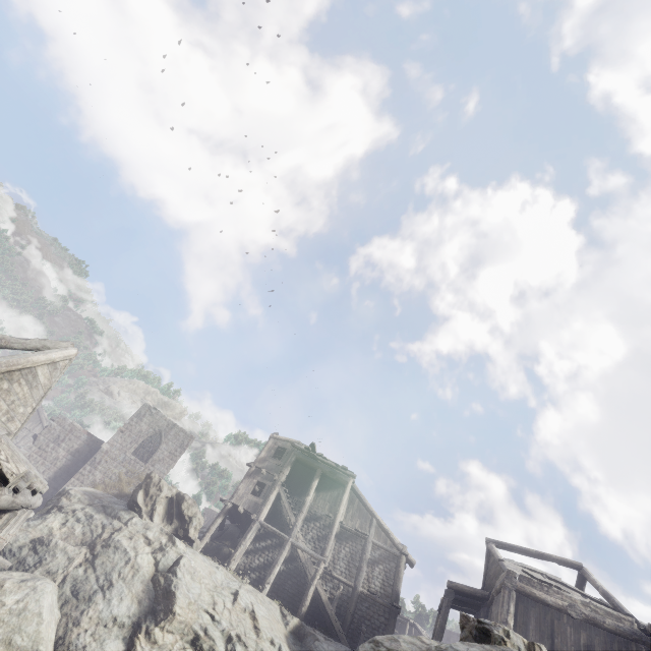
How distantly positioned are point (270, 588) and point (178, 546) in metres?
8.27

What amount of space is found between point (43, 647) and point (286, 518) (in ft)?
46.4

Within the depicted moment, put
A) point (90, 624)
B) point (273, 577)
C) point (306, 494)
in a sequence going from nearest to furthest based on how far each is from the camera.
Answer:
point (90, 624)
point (273, 577)
point (306, 494)

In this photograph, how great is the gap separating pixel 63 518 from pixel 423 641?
1836cm

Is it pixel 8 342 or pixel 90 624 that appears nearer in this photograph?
pixel 8 342

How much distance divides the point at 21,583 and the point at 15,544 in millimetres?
3797

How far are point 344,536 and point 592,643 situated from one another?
13.5 m

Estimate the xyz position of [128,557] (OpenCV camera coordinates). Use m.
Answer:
(-8.73, 10.31, 14.45)

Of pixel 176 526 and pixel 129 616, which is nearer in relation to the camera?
pixel 129 616

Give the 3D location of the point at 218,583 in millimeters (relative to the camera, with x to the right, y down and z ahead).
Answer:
(-5092, 12236, 15445)

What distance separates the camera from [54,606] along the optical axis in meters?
12.2

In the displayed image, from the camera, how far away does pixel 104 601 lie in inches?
505

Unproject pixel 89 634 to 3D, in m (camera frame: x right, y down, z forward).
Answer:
(-8.67, 11.31, 11.93)

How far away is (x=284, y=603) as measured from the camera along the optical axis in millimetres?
18766

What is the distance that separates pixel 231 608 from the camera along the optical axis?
14617mm

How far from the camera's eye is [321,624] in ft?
63.5

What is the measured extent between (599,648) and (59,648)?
824 inches

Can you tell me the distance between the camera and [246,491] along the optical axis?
22.2 m

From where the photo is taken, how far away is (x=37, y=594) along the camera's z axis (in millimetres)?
11672

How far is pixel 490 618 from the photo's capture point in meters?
16.7

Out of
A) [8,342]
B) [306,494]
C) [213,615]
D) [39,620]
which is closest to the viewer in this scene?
[8,342]

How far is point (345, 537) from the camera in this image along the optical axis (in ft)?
74.6

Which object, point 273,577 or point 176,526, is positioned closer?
point 176,526
